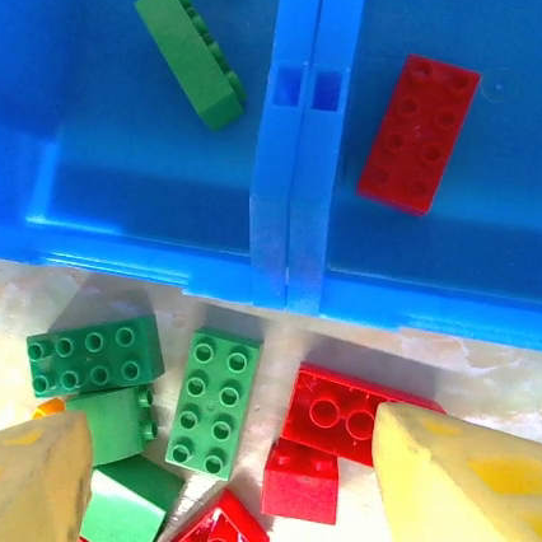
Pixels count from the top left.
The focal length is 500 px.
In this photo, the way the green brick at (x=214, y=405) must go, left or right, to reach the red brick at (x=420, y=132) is right.
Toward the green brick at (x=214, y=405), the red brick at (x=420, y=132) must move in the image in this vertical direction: down.
